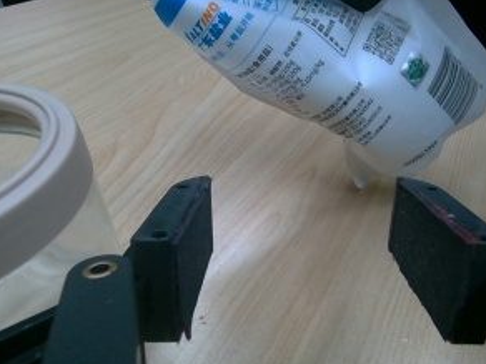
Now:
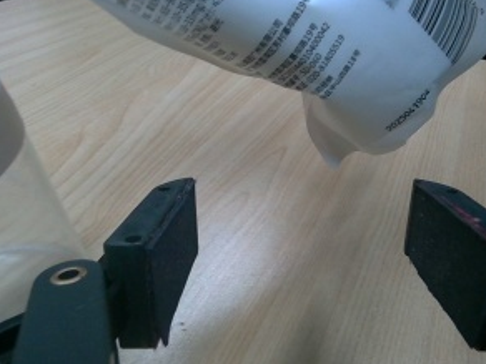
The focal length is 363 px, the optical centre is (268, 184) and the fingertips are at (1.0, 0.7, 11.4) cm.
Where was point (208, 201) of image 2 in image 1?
[243, 220]
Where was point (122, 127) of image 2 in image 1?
[154, 139]
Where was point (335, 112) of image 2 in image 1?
[370, 153]
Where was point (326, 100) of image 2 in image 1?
[364, 146]
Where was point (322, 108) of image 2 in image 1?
[360, 150]
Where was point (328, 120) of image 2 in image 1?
[364, 158]
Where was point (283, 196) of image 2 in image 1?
[314, 219]
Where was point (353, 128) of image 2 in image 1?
[381, 164]
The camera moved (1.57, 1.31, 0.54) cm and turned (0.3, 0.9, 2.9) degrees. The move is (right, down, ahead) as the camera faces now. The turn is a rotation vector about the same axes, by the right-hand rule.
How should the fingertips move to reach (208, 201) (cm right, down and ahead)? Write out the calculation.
Match in image 1: (243, 220)
Lens distortion: small
Corrected for the turn = (243, 220) rotated by (-0.3, -0.9, -2.9) degrees = (239, 223)
Shift in x = 239 - 208 = 31 px
Pixels from centre = 239 - 268 = -29 px
Depth = (focal length × move right - pixels from centre × move ahead) / shift = (363 × 1.57 - (-29) × 0.54) / 31 = (569.91 - (-15.66)) / 31 = 585.57 / 31 = 18.9 cm
Right of the camera = (x - centre x) × depth / focal length = (208 - 268) × 18.9 / 363 = -3.1 cm
Down from the camera = (y - centre y) × depth / focal length = (201 - 184) × 18.9 / 363 = 0.9 cm
From the fingertips = (right, down, depth) - fingertips = (-3.1, 0.9, 18.9) - (1.0, 0.7, 11.4) = (-4.1, 0.2, 7.5) cm
Is that point where the fingertips would close? no
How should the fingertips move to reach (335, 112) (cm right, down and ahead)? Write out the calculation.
Match in image 1: (370, 153)
Lens distortion: small
Corrected for the turn = (370, 153) rotated by (-0.3, -0.9, -2.9) degrees = (362, 150)
Shift in y = 150 - 112 = 38 px
Pixels from centre = 150 - 184 = -34 px
Depth = (focal length × move down - pixels from centre × move ahead) / shift = (363 × 1.31 - (-34) × 0.54) / 38 = (475.53 - (-18.36)) / 38 = 493.89 / 38 = 13.0 cm
Right of the camera = (x - centre x) × depth / focal length = (335 - 268) × 13.0 / 363 = 2.4 cm
Down from the camera = (y - centre y) × depth / focal length = (112 - 184) × 13.0 / 363 = -2.6 cm
From the fingertips = (right, down, depth) - fingertips = (2.4, -2.6, 13.0) - (1.0, 0.7, 11.4) = (1.4, -3.3, 1.6) cm
Is that point where the fingertips would close? no
